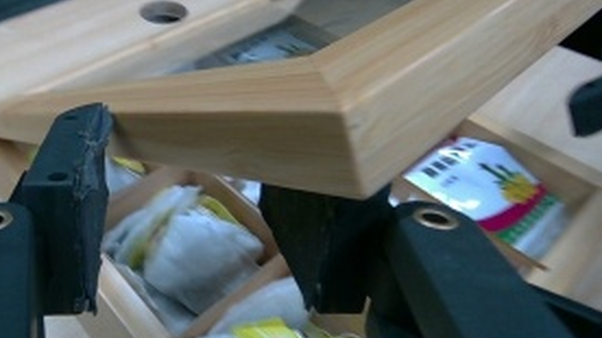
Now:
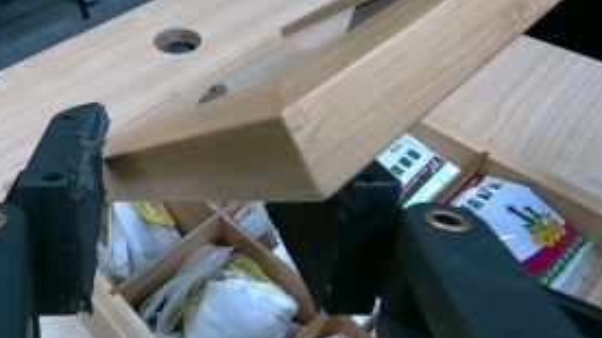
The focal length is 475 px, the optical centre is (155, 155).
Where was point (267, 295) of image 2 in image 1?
[231, 233]
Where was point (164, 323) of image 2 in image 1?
[123, 255]
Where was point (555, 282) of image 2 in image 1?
[522, 237]
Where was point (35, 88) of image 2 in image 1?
[16, 47]
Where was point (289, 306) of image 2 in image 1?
[253, 246]
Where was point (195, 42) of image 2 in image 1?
[181, 15]
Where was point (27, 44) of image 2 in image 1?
hidden
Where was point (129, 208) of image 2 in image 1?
hidden
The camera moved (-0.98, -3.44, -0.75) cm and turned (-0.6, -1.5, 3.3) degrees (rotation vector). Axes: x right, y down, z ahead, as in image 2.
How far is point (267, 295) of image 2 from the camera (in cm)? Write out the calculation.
Match in image 1: (231, 233)
Lens distortion: small
With the camera's turn undone = (231, 233) rotated by (0.6, 1.5, -3.3) degrees = (248, 223)
Shift in y = 223 - 295 = -72 px
Pixels from centre = 223 - 155 = 68 px
Depth = (focal length × move down - pixels from centre × move ahead) / shift = (475 × (-3.44) - 68 × (-0.75)) / (-72) = (-1634 - (-51)) / (-72) = -1583 / (-72) = 22.0 cm
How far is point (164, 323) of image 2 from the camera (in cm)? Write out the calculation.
Match in image 1: (123, 255)
Lens distortion: small
With the camera's turn undone = (123, 255) rotated by (0.6, 1.5, -3.3) degrees = (141, 251)
Shift in y = 251 - 323 = -72 px
Pixels from centre = 251 - 155 = 96 px
Depth = (focal length × move down - pixels from centre × move ahead) / shift = (475 × (-3.44) - 96 × (-0.75)) / (-72) = (-1634 - (-72)) / (-72) = -1562 / (-72) = 21.7 cm
